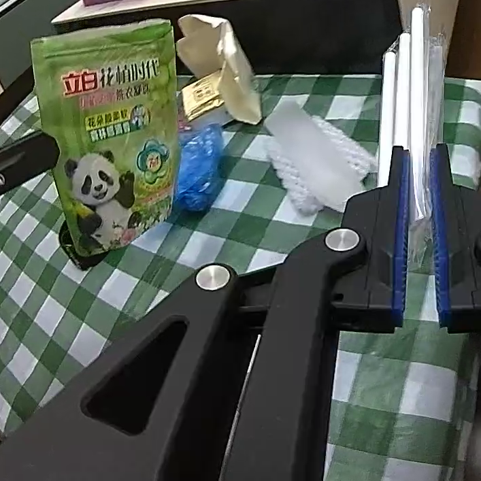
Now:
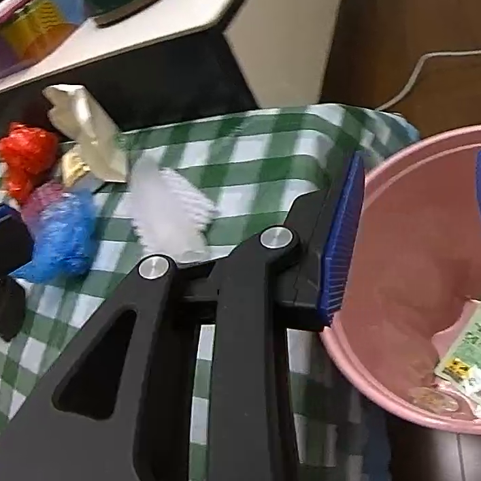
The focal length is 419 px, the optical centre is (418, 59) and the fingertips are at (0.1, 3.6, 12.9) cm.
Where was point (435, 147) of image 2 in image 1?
out of view
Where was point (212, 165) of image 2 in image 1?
[365, 120]
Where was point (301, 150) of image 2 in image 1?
[466, 118]
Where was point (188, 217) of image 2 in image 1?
[349, 167]
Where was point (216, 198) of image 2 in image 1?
[374, 152]
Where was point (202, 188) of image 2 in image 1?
[357, 141]
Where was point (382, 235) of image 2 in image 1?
out of view
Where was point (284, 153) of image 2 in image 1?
[449, 119]
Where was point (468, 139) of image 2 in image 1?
out of view
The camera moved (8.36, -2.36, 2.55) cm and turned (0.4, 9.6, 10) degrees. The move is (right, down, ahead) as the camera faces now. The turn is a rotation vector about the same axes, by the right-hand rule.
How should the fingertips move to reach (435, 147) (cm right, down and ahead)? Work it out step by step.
Same point in image 1: out of view, so can't triangulate
Depth by eye ≈ 35.1 cm
Right of the camera ≈ 1.4 cm
Down from the camera ≈ 7.6 cm
From the fingertips = (right, down, depth) − fingertips = (1.4, 7.6, 35.1) − (0.1, 3.6, 12.9) = (1.3, 4.0, 22.2) cm
Between the fingers? no
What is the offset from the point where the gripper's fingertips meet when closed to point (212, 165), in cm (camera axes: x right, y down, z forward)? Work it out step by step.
Same point in image 1: (365, 120)
Lens distortion: too large to triangulate
Depth by eye ≈ 32.1 cm
Right of the camera ≈ -17.7 cm
Down from the camera ≈ 9.2 cm
From the fingertips = (right, down, depth) − fingertips = (-17.7, 9.2, 32.1) − (0.1, 3.6, 12.9) = (-17.8, 5.6, 19.2) cm
Between the fingers? no
